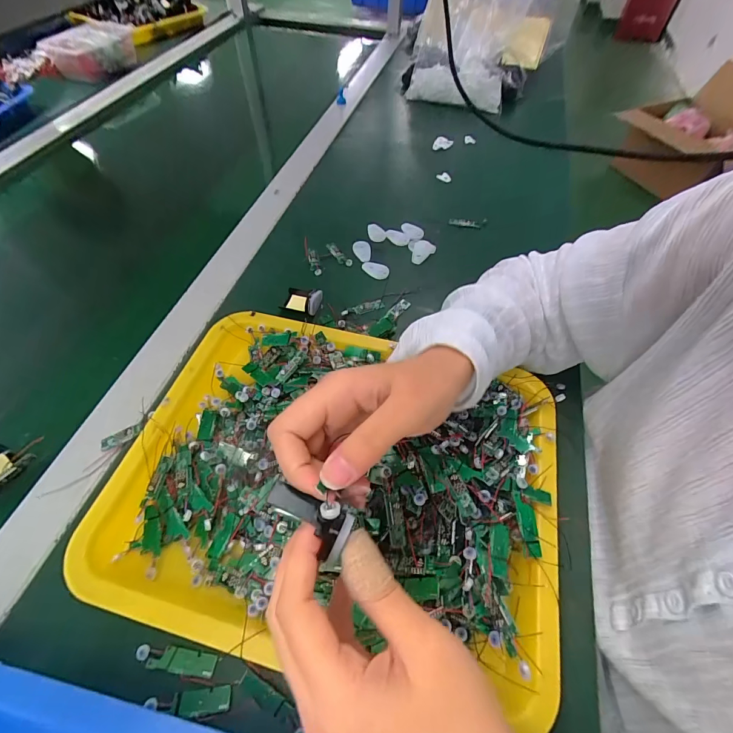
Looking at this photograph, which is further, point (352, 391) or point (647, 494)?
point (647, 494)

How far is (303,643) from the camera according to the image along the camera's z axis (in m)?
0.141

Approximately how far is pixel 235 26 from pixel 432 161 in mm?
988

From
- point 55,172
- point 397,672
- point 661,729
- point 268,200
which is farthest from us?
point 55,172

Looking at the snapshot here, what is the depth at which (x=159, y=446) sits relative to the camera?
1.031ft

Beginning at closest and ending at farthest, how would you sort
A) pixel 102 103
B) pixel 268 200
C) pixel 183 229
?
1. pixel 268 200
2. pixel 102 103
3. pixel 183 229

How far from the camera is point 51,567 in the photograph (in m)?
0.282

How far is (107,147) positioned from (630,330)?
1.276 m

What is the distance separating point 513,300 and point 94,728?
1.232 ft

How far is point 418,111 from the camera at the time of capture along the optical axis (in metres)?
0.760

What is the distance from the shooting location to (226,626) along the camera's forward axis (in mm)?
238

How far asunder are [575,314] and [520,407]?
8.9cm

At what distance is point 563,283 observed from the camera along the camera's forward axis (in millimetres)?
295

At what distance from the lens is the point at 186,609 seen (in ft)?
0.797

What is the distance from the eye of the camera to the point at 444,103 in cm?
75.1

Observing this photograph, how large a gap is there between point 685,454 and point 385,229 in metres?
0.407

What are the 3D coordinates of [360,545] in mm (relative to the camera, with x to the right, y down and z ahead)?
(-3, 79, 166)

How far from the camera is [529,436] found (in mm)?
312

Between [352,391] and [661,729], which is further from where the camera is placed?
[661,729]

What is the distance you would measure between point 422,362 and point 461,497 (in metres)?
0.109

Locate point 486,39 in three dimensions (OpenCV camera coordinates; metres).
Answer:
(0.220, -0.598, 0.690)

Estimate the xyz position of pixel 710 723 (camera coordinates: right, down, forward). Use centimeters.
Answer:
(17.4, 18.1, 19.1)
